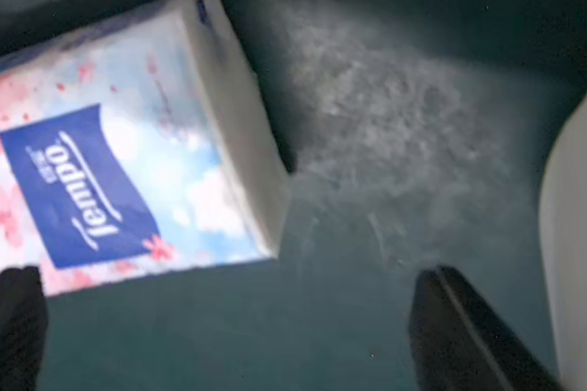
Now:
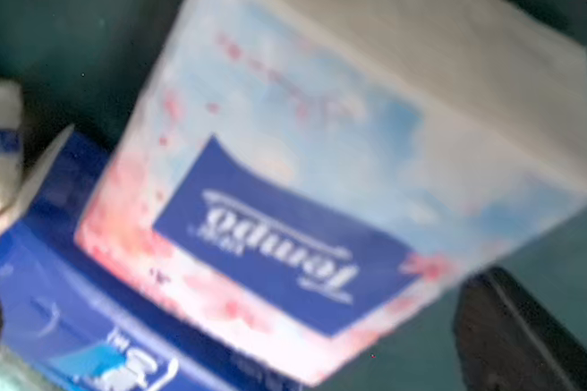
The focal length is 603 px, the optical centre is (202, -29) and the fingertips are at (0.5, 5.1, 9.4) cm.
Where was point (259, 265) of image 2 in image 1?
[54, 196]
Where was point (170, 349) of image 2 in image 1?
out of view
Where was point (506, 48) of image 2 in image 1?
[265, 161]
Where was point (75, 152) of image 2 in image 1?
out of view
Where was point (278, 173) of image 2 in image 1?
[121, 148]
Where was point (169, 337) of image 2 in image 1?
out of view
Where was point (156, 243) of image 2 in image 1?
out of view
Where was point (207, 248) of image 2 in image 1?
[27, 166]
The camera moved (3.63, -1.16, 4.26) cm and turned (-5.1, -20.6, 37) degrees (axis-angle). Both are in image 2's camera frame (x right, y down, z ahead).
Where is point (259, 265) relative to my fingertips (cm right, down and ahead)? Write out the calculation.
Match in image 1: (54, 196)
Lens distortion: small, but non-square pixels can throw off triangulation
Depth ≈ 8.8 cm
Right of the camera ≈ 0.8 cm
Down from the camera ≈ 4.0 cm
Offset = (right, down, depth) - fingertips = (0.8, 4.0, 8.8) - (0.5, 5.1, 9.4) = (0.3, -1.1, -0.6) cm
Would closing now pinch that exact spot? maybe
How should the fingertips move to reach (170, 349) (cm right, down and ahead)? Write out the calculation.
Match in image 1: out of view, so can't triangulate
Depth ≈ 11.8 cm
Right of the camera ≈ -0.6 cm
Down from the camera ≈ 6.9 cm
Offset = (right, down, depth) - fingertips = (-0.6, 6.9, 11.8) - (0.5, 5.1, 9.4) = (-1.1, 1.8, 2.4) cm
Would closing now pinch that exact spot? no
